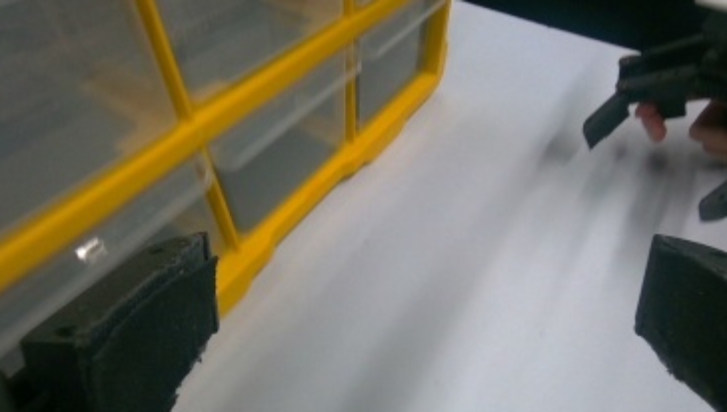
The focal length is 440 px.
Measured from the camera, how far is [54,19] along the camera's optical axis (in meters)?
0.144

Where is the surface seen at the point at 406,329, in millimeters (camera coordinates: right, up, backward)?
(26, -75, -260)

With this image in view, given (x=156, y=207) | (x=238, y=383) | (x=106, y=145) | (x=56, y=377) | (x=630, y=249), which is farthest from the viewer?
(x=630, y=249)

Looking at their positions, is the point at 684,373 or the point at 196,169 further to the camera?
the point at 196,169

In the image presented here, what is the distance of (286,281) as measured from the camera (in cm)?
28.2

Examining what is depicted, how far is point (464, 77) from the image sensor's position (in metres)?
0.440

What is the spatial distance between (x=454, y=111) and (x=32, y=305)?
0.338 meters

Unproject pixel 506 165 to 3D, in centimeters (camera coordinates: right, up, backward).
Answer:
(11.9, 3.4, -35.6)

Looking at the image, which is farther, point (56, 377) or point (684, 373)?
point (684, 373)

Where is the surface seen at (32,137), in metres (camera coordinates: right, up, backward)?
(-0.110, 0.023, -0.150)

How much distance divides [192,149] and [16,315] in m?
0.090

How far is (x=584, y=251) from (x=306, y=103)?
0.215 m

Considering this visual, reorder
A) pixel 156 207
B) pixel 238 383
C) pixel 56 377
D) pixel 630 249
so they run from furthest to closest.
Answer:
pixel 630 249, pixel 238 383, pixel 156 207, pixel 56 377

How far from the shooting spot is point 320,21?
24.5 centimetres

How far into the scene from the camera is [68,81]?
0.502 ft

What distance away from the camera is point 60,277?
0.568 ft

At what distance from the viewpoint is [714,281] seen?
2.71 inches

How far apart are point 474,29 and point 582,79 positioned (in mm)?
139

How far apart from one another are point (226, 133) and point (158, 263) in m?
0.149

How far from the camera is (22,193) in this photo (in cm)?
15.4

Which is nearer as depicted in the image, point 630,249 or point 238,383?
point 238,383

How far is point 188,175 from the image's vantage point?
201 mm

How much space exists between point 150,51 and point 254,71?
5.5 cm
